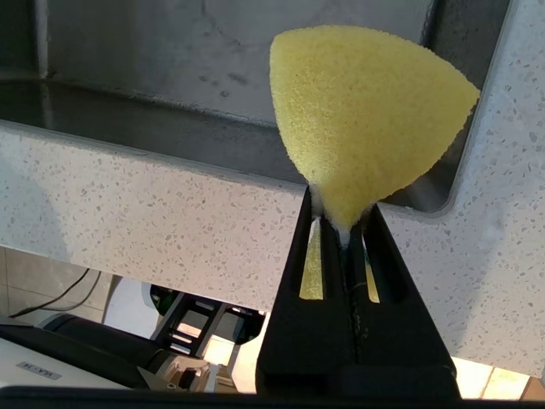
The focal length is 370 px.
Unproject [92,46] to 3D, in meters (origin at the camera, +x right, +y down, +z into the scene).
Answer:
(-0.224, -0.198, 0.476)

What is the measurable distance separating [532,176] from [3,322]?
541 mm

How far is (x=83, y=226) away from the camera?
11.95 inches

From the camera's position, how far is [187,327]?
3.178ft

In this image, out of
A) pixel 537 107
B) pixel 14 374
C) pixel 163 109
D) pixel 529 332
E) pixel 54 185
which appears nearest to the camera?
pixel 537 107

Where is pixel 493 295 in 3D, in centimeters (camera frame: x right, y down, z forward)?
(15.8, 6.5, 24.8)

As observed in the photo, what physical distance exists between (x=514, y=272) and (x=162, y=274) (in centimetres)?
26.4

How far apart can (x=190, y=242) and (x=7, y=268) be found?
1624mm

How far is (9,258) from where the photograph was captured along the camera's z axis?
5.011ft

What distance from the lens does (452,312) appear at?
257mm

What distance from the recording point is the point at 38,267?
1.515 metres

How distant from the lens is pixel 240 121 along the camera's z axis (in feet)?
1.475

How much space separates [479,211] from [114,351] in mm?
441

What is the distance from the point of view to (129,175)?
283 mm

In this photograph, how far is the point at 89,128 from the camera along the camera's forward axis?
323 mm

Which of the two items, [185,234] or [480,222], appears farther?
[185,234]

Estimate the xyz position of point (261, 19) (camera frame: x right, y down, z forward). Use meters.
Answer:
(-0.012, -0.211, 0.419)

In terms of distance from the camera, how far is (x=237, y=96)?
1.451ft

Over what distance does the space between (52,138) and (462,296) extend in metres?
0.327

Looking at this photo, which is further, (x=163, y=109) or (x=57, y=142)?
(x=163, y=109)

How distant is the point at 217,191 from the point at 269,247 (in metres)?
0.057

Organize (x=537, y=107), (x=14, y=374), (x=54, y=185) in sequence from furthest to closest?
(x=14, y=374) → (x=54, y=185) → (x=537, y=107)

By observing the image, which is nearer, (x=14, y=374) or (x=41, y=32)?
(x=14, y=374)
